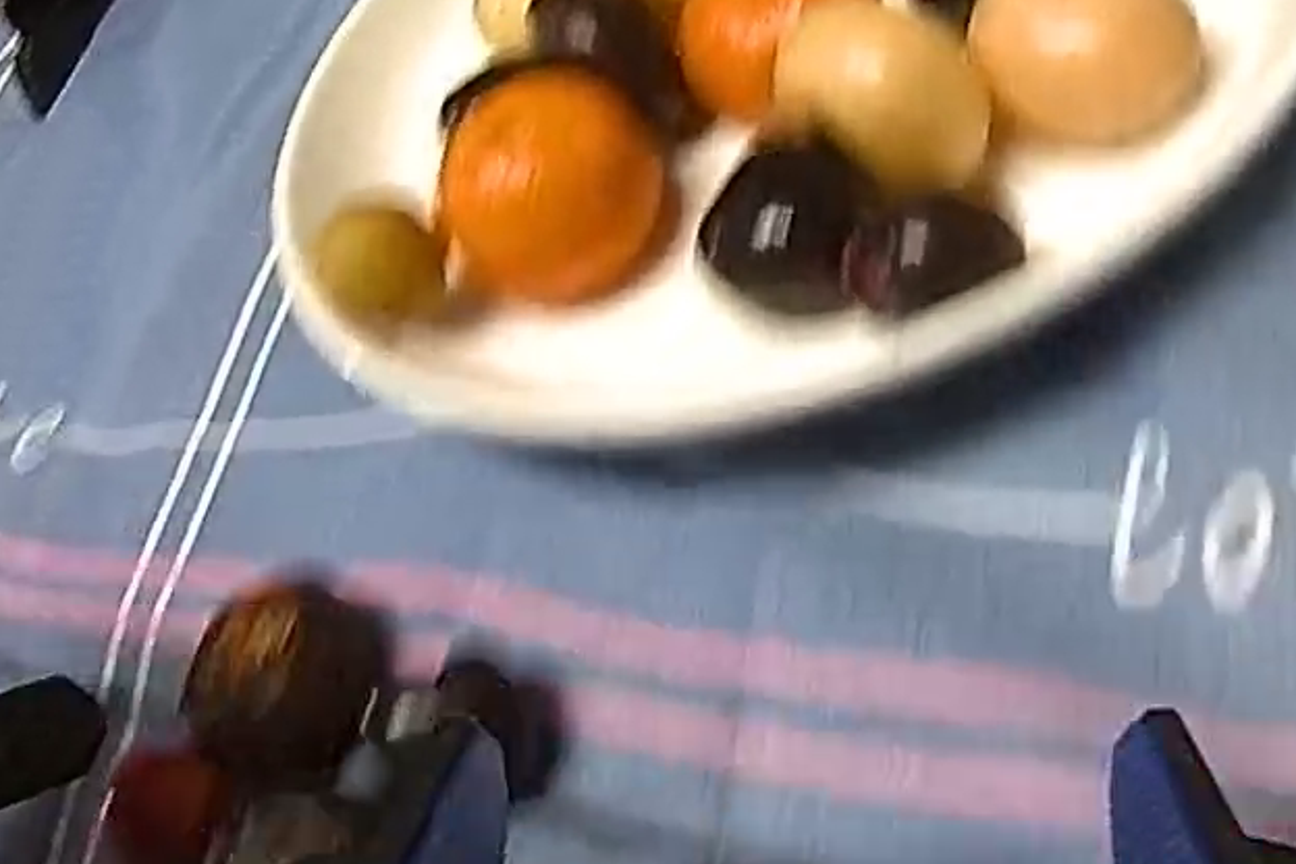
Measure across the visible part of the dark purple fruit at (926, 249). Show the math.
True size ≈ 2.8 cm
Edges: (845, 285), (1001, 216)
Size in pixels = √((1001 - 845)² + (285 - 216)²) = 171 px
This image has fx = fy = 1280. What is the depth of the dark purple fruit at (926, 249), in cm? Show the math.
Distance from the camera = focal length · true size / size in pixels = 1280 · 2.8 / 171 = 21.0 cm
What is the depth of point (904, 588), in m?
0.21
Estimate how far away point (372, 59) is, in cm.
32.3
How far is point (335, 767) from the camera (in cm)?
22.0
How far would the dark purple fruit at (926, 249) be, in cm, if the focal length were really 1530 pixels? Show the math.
Distance from the camera = focal length · true size / size in pixels = 1530 · 2.8 / 171 = 25.1 cm
